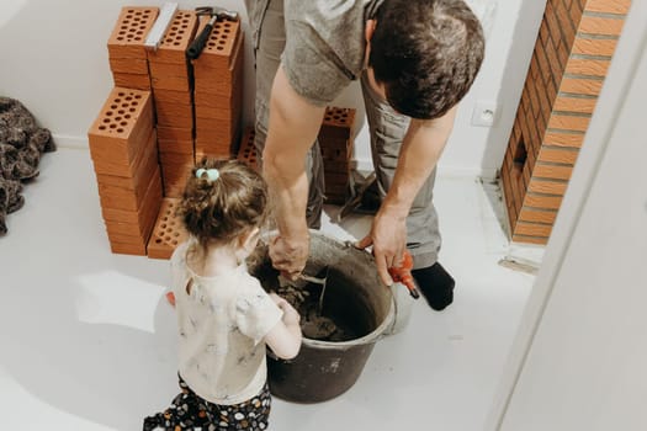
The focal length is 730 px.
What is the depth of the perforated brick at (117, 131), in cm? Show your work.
Edges: (136, 89), (105, 174)
Real size ~ 23.5 cm
Size in the image = sqrt((136 - 105)**2 + (174 - 89)**2) = 90 px
Distance = focal length * real size / size in the image = 730 * 23.5 / 90 = 190.6 cm
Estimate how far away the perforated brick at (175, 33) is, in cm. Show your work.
Edges: (183, 9), (163, 62)
Real size ~ 15.2 cm
Size in the image = sqrt((183 - 163)**2 + (62 - 9)**2) = 57 px
Distance = focal length * real size / size in the image = 730 * 15.2 / 57 = 194.7 cm
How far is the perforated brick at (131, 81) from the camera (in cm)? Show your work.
Edges: (113, 80), (150, 83)
Real size ~ 10.3 cm
Size in the image = sqrt((150 - 113)**2 + (83 - 80)**2) = 37 px
Distance = focal length * real size / size in the image = 730 * 10.3 / 37 = 203.2 cm
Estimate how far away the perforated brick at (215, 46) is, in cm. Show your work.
Edges: (207, 16), (207, 68)
Real size ~ 14.1 cm
Size in the image = 68 - 16 = 52 px
Distance = focal length * real size / size in the image = 730 * 14.1 / 52 = 197.9 cm
